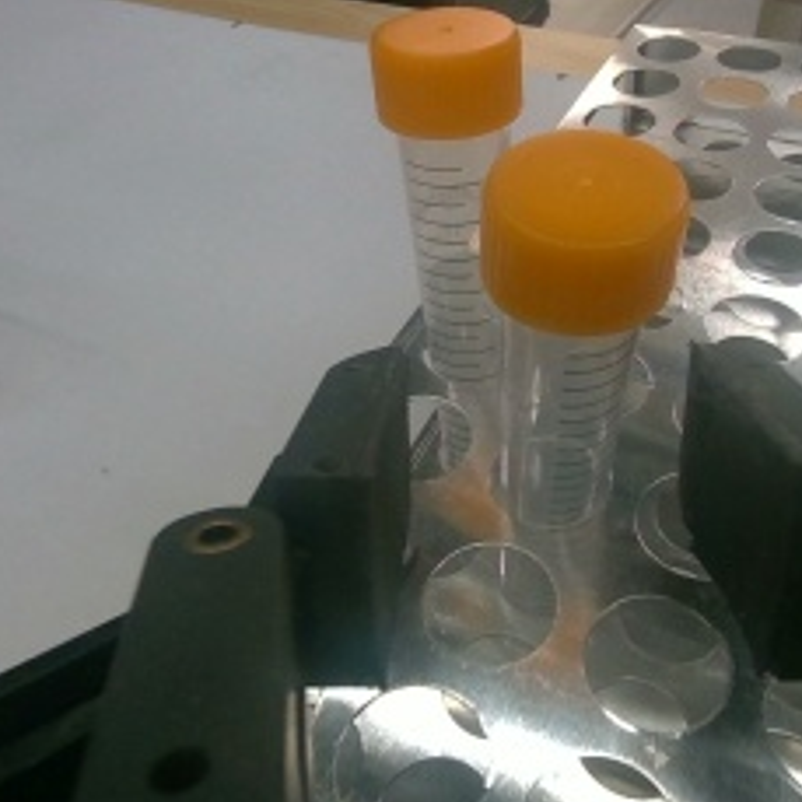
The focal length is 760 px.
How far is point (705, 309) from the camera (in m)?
0.146
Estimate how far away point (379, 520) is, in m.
0.080
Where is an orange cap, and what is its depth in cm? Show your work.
Position in the image: (446, 50)
Endpoints: (376, 73), (520, 73)
Span in the image = 520 − 376 = 144 px
Physical span ≈ 2.0 cm
Distance from the camera = focal length × physical span / span in the image = 760 × 2.0 / 144 = 10.6 cm
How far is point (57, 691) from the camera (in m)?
0.067
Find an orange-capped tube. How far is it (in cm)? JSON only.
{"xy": [583, 190], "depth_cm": 7.5}
